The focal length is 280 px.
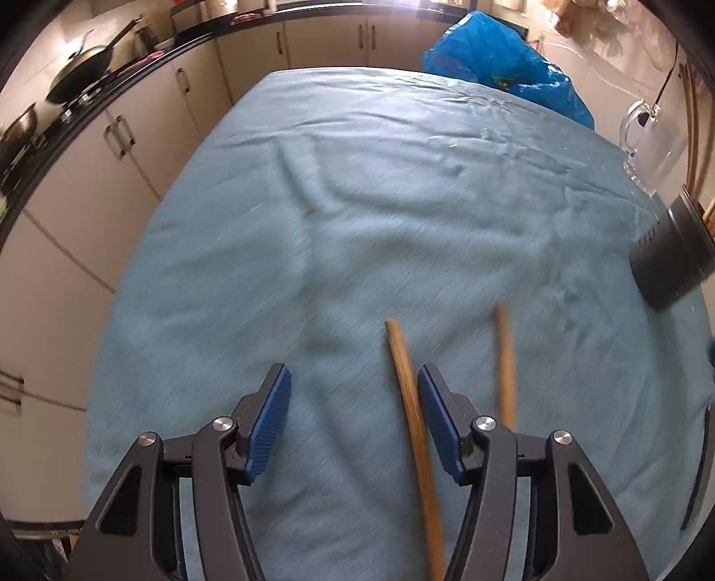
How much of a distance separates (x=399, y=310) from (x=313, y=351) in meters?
0.048

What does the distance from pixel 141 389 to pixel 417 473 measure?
0.506 ft

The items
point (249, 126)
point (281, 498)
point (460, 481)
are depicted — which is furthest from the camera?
point (249, 126)

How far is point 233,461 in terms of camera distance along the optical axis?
0.210ft

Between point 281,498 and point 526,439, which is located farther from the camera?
point 281,498

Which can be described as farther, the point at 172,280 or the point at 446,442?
the point at 172,280

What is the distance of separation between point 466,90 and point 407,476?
0.430 metres

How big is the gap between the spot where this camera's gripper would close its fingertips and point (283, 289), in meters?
0.057

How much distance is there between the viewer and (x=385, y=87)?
0.870 feet

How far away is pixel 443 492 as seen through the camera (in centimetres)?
10.0

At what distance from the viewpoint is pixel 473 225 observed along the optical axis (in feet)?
0.544

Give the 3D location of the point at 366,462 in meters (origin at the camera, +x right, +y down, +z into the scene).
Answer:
(0.005, 0.074, 0.108)

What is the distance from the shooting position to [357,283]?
14.6cm

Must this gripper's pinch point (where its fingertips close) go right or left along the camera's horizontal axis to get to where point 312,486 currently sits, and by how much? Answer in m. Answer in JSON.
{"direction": "left", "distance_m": 0.019}

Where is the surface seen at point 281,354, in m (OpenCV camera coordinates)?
(-0.036, 0.027, 0.129)

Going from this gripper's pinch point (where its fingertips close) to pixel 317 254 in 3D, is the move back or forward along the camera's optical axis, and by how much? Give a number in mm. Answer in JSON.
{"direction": "forward", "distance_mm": 24}

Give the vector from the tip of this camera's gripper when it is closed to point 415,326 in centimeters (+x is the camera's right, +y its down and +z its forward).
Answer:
(3.1, -2.1, 0.5)

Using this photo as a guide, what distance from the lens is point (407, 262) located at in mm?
153

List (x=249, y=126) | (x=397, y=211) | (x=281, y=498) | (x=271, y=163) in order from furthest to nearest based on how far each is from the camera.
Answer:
(x=249, y=126) → (x=271, y=163) → (x=397, y=211) → (x=281, y=498)

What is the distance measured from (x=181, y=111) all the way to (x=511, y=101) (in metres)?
1.165

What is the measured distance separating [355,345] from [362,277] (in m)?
0.038

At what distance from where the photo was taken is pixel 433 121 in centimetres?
22.7

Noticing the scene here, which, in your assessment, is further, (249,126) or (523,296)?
(249,126)

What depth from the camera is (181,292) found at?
5.63 inches

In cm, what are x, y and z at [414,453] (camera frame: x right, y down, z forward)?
(2.7, 7.0, 10.8)

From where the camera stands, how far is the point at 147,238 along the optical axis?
162mm

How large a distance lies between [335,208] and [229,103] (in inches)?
59.78
